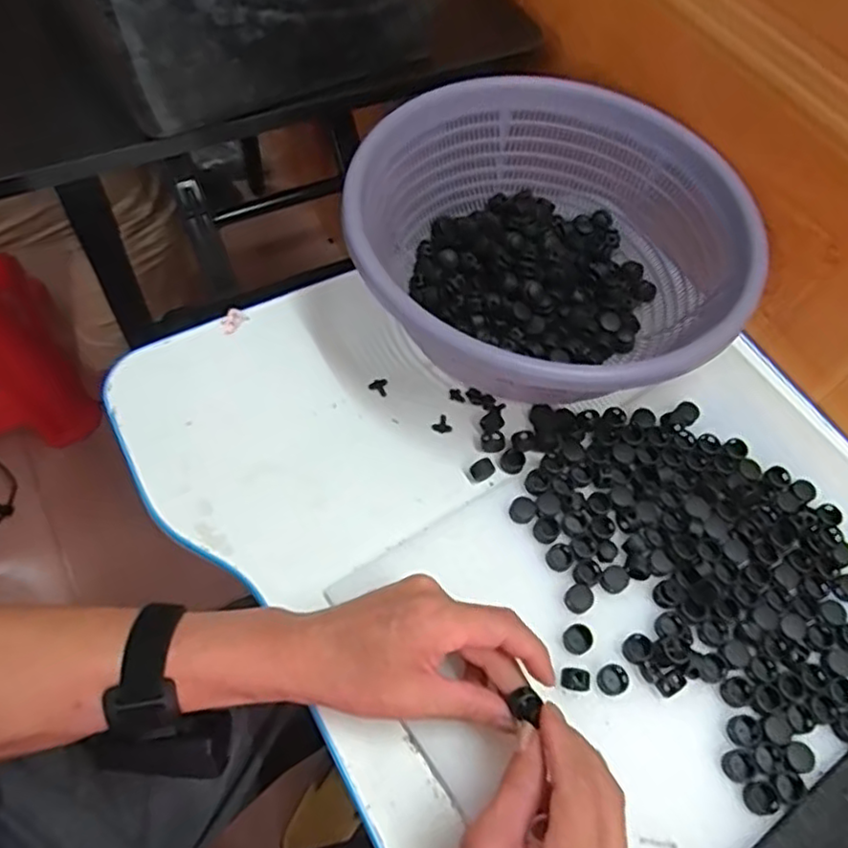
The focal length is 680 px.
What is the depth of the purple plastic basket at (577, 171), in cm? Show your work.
Edges: (344, 241), (768, 241)
Actual span ≈ 32.5 cm
Span in the image = 768 − 344 = 424 px
Depth = focal length × actual span ÷ span in the image = 680 × 32.5 ÷ 424 = 52.1 cm
